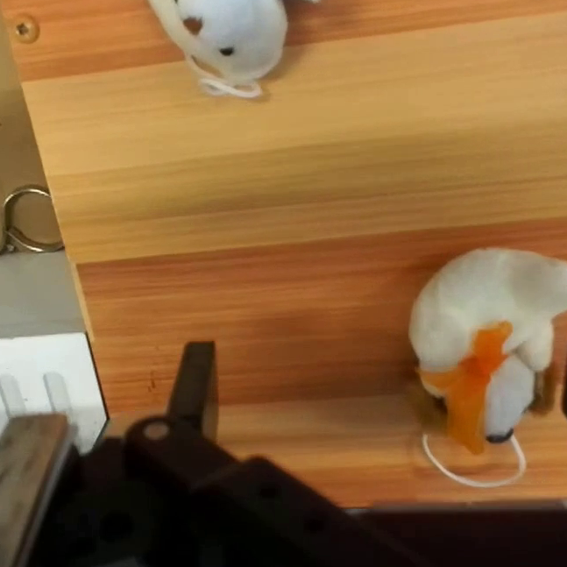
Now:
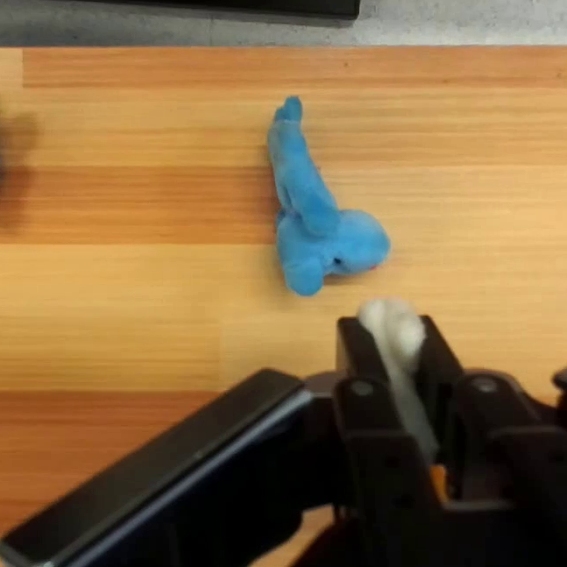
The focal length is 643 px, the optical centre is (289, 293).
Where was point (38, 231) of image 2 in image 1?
[382, 16]
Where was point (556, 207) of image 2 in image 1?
out of view
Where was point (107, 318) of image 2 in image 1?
[478, 130]
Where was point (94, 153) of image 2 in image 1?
out of view
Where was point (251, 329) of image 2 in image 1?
out of view
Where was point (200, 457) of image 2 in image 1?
on the gripper
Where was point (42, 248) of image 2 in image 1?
[386, 39]
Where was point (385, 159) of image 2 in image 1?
out of view
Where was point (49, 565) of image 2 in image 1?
on the gripper
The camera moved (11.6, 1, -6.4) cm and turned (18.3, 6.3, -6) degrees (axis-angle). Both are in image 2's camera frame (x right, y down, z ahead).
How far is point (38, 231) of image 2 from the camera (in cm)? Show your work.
In image 1: (382, 16)
Lens distortion: small
Corrected for the turn = (382, 16) rotated by (-18.3, -6.3, 6) degrees = (322, 245)
Disparity in x = 322 - 38 = 284 px
Pixels from centre = 322 - 289 = 33 px
Depth = (focal length * move right - pixels from centre * move ahead) / disparity = (643 * 11.6 - 33 * (-6.4)) / 284 = (7458.8 - (-211.2)) / 284 = 7670 / 284 = 27.0 cm
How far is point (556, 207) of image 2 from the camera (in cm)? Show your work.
In image 1: out of view, so can't triangulate
Depth ~ 26.9 cm
